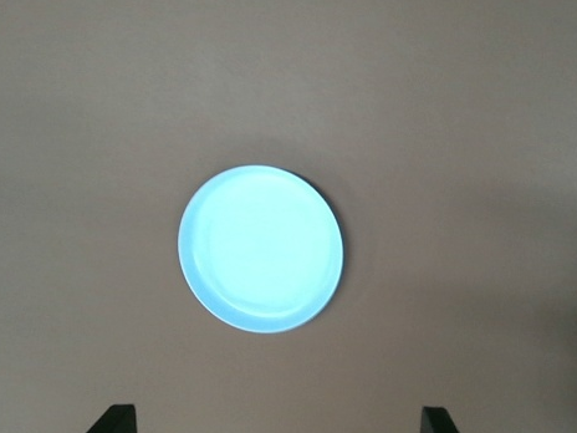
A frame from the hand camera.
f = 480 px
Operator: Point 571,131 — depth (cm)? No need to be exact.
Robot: approx. 46 cm
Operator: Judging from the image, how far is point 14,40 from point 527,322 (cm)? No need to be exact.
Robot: approx. 66 cm
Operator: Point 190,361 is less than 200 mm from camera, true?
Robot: nope
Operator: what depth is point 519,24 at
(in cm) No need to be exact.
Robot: approx. 46 cm
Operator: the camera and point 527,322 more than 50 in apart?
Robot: nope
